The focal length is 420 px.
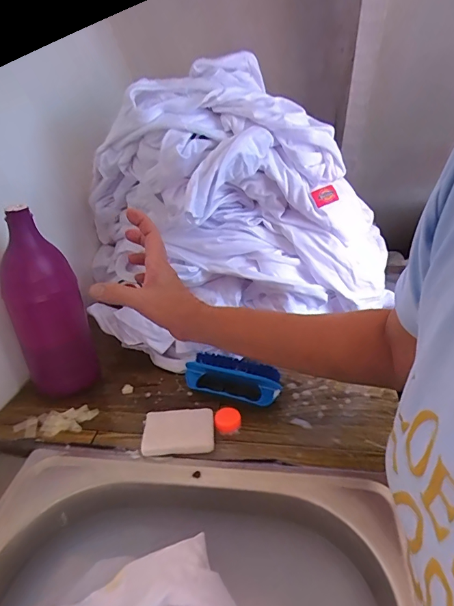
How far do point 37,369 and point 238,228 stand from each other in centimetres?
32.3

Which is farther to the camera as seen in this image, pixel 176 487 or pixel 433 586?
pixel 176 487

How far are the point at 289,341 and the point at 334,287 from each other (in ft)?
0.52

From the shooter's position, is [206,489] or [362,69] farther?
[362,69]

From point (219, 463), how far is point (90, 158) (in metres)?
0.52

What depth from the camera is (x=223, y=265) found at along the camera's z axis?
55.4 centimetres

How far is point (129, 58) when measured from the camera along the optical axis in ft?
2.16

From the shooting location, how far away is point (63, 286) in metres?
0.52

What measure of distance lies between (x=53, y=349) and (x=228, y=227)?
281 millimetres

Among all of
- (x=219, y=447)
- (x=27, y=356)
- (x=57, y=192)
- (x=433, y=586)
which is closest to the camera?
(x=433, y=586)

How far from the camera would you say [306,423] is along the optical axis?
50.2 cm

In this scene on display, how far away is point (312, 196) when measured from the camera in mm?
513

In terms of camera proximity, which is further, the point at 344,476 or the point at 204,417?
the point at 204,417

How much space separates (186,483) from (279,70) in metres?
0.82

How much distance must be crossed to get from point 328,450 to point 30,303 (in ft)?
1.23

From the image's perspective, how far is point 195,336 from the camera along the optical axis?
0.45m

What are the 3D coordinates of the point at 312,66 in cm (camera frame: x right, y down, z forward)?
(18.3, -51.0, 90.5)

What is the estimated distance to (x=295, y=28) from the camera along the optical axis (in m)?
0.85

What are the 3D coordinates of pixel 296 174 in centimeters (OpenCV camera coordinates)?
(8.4, -15.6, 51.1)

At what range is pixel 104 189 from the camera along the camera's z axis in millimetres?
699

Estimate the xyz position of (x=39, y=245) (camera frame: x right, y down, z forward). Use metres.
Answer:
(-0.215, -0.066, 0.484)

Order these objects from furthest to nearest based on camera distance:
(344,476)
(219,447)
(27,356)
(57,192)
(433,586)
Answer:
(57,192)
(27,356)
(219,447)
(344,476)
(433,586)

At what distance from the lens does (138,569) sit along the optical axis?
1.215 ft
